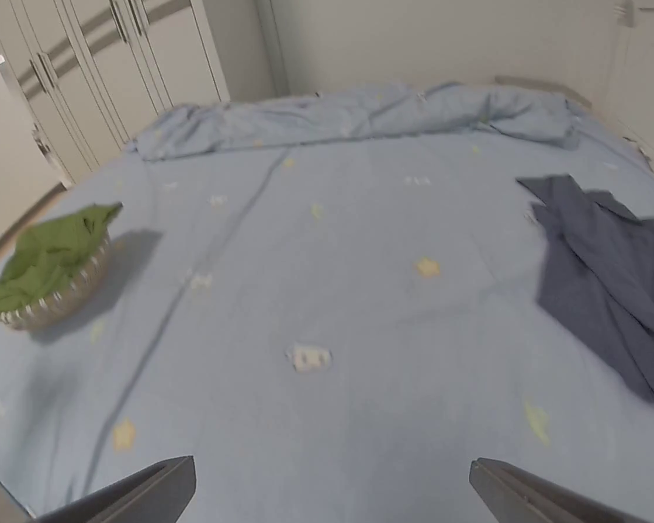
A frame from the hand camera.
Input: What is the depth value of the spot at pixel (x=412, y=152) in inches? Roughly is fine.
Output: 27 in
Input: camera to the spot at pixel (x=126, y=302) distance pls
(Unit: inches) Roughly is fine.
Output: 17 in
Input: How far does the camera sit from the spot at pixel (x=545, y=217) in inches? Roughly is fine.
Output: 17 in
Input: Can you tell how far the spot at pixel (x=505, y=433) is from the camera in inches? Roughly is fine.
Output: 9 in
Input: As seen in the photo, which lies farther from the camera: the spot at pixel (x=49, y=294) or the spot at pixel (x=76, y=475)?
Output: the spot at pixel (x=49, y=294)
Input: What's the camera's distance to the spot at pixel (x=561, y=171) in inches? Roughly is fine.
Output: 22 in
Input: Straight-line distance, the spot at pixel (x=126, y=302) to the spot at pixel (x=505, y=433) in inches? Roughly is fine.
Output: 21 in
